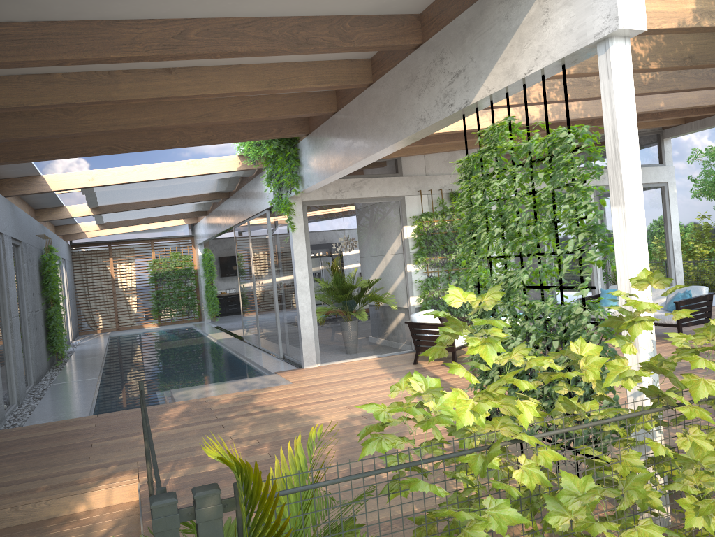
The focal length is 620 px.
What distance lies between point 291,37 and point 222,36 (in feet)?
1.78

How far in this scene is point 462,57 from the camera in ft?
15.4

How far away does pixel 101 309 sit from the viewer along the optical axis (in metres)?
21.7

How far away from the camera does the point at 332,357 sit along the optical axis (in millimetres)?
10022

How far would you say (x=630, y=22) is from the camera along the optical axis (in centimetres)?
329

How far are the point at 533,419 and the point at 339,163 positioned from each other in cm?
537

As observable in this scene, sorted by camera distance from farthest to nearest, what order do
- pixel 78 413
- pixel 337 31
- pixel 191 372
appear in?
pixel 191 372, pixel 78 413, pixel 337 31

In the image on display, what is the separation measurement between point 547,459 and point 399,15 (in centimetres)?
401

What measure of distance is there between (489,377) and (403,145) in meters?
2.54

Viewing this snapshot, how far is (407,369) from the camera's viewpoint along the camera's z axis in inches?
351

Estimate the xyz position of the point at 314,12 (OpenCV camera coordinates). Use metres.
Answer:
(-0.34, -2.02, 4.89)

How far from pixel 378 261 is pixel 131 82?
5.58 metres

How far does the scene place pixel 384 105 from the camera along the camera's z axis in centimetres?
610

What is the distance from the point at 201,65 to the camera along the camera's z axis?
5729 mm

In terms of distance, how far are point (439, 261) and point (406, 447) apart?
5.65 meters

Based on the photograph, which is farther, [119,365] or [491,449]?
[119,365]

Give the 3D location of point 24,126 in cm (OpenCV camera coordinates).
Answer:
(-334, -143, 622)

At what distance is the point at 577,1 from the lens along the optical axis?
11.6ft

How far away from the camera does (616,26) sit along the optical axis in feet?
10.7

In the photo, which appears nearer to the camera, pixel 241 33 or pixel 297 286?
pixel 241 33

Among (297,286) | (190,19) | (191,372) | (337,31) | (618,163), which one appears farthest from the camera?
(191,372)

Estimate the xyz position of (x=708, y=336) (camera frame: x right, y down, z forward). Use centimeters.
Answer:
(157, 31, 278)

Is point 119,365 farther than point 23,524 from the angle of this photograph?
Yes
